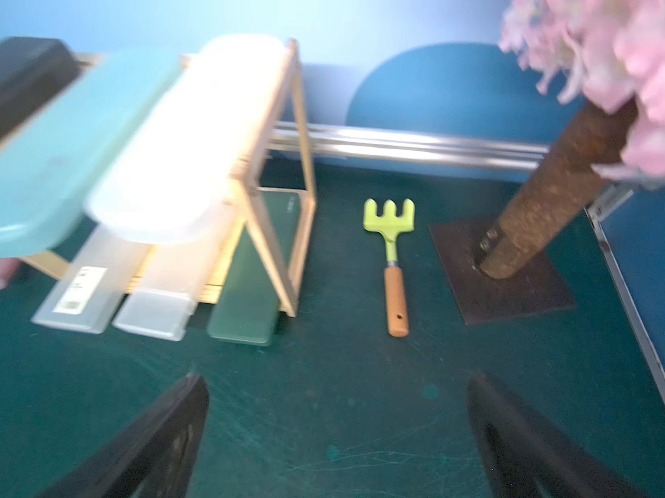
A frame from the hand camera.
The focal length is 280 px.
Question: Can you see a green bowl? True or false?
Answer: false

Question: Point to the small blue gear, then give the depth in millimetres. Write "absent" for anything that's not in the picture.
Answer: absent

